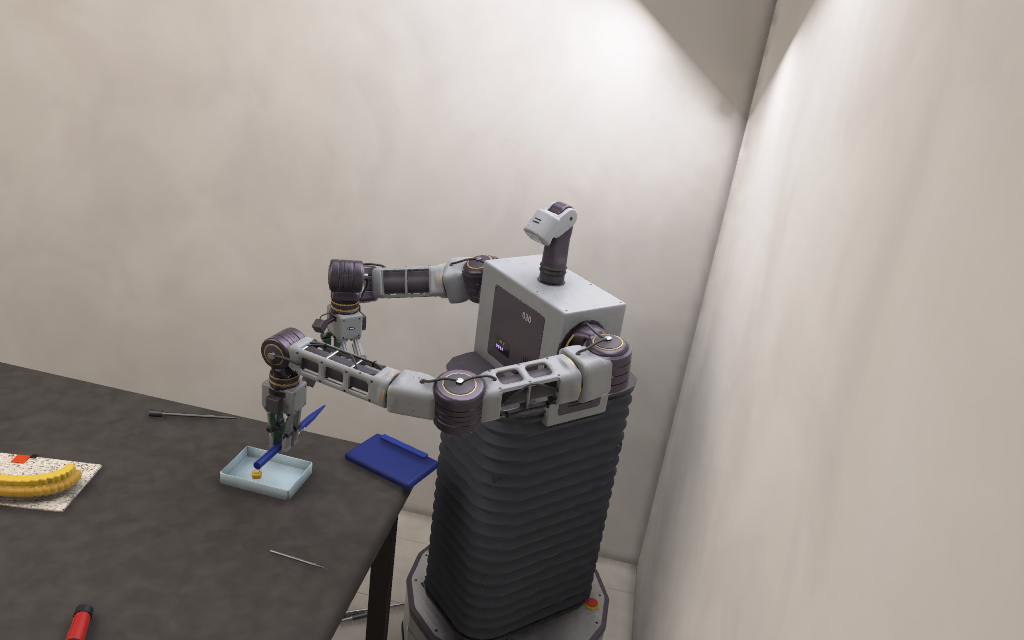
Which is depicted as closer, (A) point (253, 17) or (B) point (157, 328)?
(A) point (253, 17)

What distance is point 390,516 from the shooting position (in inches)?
70.07

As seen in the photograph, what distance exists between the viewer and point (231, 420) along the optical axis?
80.07 inches

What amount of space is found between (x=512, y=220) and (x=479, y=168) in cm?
18.8

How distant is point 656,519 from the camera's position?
2.519 meters

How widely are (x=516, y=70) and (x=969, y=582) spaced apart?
201.3cm

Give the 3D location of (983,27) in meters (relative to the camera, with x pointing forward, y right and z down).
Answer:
(0.664, 0.395, -0.245)

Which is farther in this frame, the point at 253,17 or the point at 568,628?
the point at 253,17

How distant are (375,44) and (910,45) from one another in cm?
177.9

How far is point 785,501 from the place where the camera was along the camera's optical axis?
0.995m

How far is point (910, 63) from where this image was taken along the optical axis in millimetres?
843

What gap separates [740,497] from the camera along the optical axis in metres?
1.277

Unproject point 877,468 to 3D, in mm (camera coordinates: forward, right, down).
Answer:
(704, 325, 132)

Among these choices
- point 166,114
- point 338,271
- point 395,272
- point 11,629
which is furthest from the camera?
point 166,114

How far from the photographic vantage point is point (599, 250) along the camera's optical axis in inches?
96.26

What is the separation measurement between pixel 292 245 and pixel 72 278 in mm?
891

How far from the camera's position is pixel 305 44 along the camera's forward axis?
2.381 m

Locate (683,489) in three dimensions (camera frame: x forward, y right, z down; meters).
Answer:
(2.005, 0.434, 0.429)

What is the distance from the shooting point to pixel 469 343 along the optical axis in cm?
265.3

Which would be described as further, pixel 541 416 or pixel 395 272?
pixel 395 272

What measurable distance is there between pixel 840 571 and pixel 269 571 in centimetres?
117.0

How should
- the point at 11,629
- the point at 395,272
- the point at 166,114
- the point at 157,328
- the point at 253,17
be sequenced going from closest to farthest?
the point at 11,629, the point at 395,272, the point at 253,17, the point at 166,114, the point at 157,328

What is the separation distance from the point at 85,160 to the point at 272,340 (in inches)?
59.31
